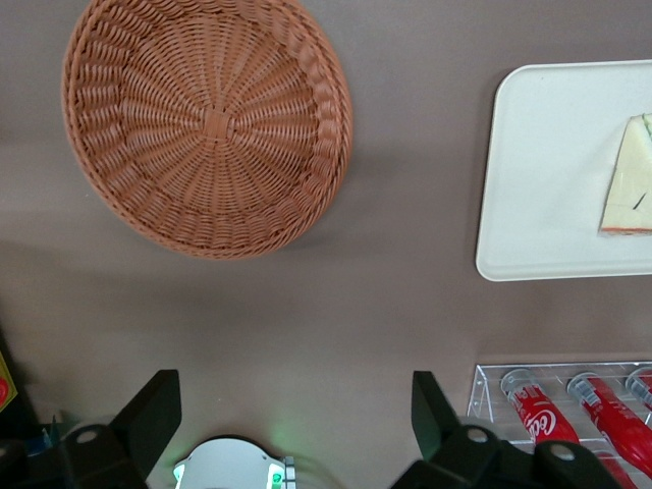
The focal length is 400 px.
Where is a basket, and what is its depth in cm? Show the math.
Location: (207, 107)
Opposite edges: (66, 129), (351, 129)
Span in the image = 351 - 66 = 285 px
True span: about 29.0 cm
Distance from the camera = focal length * true span / span in the image = 400 * 29.0 / 285 = 40.7 cm
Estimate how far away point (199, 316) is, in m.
0.56
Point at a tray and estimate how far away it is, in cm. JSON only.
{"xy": [560, 114], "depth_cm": 45.4}
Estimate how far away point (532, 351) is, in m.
0.59
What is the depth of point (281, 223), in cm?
46.0
